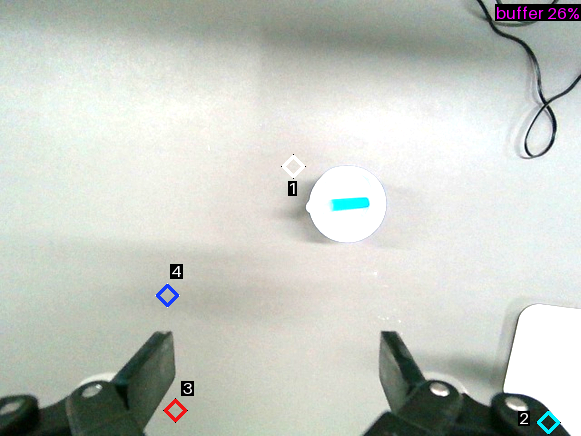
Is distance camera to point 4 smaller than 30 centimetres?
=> no
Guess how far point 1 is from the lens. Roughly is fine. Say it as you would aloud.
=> fifty-one centimetres
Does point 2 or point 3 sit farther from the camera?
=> point 3
